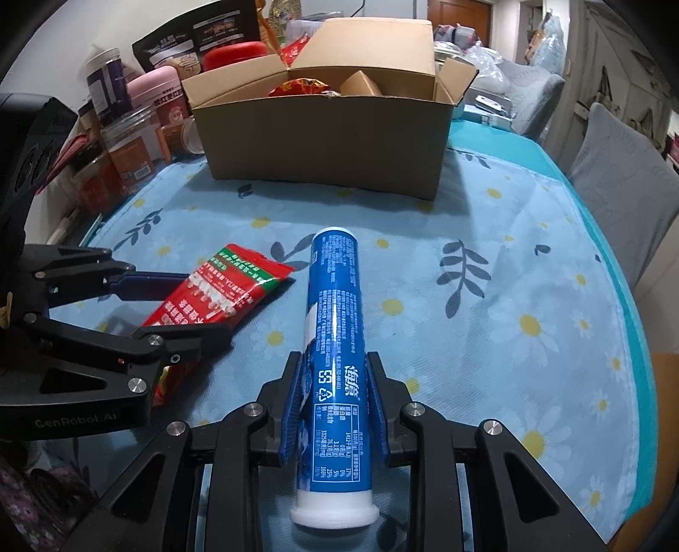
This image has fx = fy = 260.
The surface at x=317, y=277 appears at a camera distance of 130 mm.
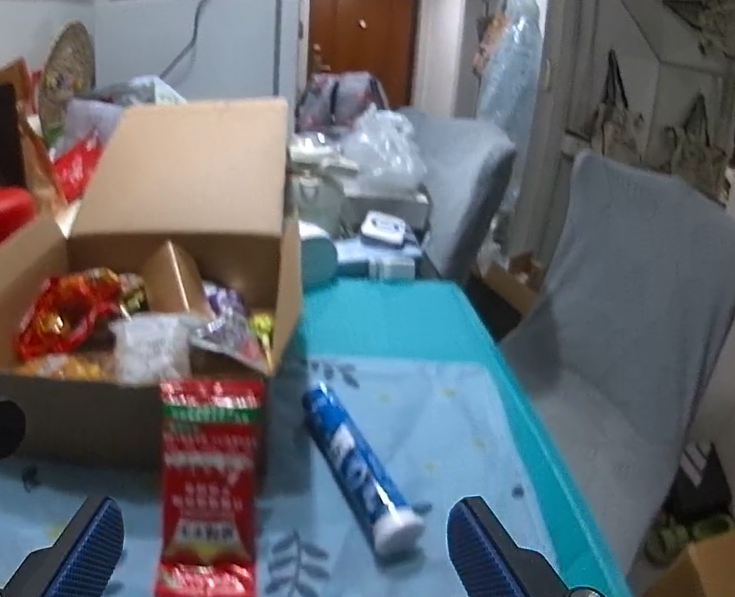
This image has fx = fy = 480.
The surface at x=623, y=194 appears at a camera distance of 875 mm.
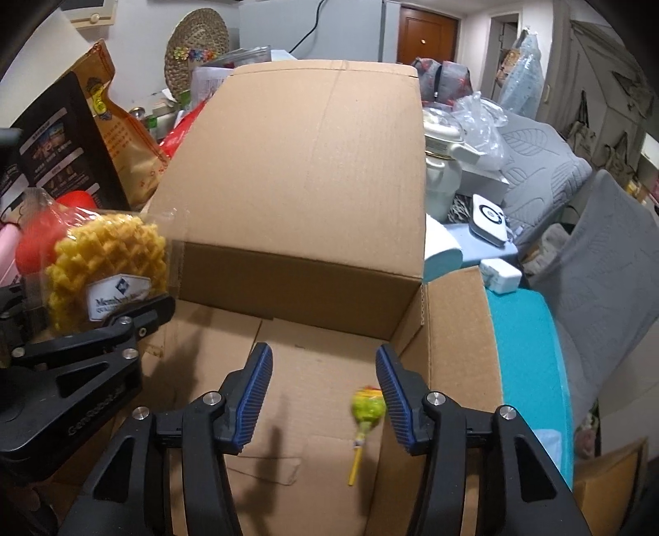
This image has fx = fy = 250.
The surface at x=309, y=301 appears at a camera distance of 198 mm.
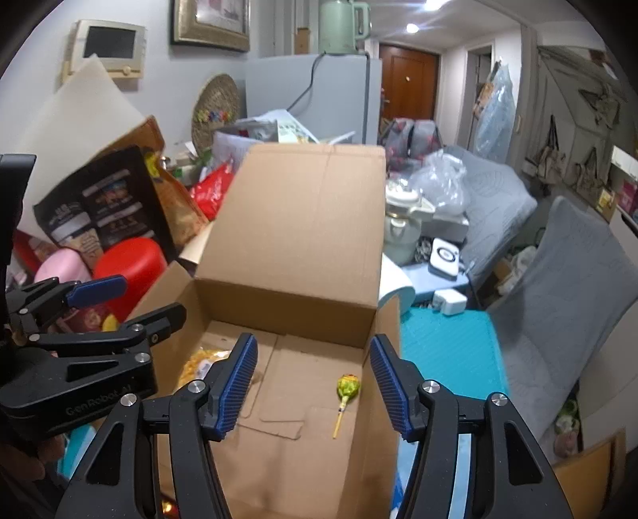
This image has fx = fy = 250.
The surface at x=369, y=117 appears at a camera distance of 757 mm.
